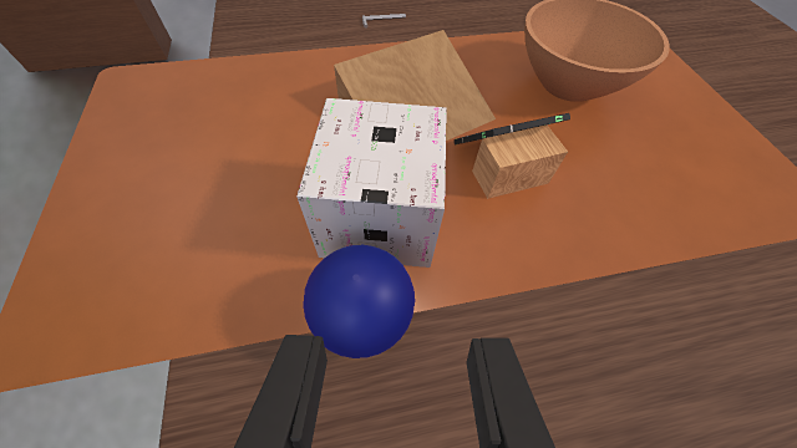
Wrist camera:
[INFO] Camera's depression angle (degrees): 58 deg
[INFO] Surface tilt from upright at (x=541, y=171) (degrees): 0 deg
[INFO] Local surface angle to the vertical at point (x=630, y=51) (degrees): 30 deg
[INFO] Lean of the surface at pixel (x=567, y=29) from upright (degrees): 32 deg
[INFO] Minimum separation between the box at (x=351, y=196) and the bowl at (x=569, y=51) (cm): 14.4 centimetres
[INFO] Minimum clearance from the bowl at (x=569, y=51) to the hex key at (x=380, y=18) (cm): 16.3 centimetres
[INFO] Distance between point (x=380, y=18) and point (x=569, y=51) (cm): 23.3 centimetres
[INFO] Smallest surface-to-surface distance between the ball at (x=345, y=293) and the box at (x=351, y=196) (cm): 0.8 centimetres
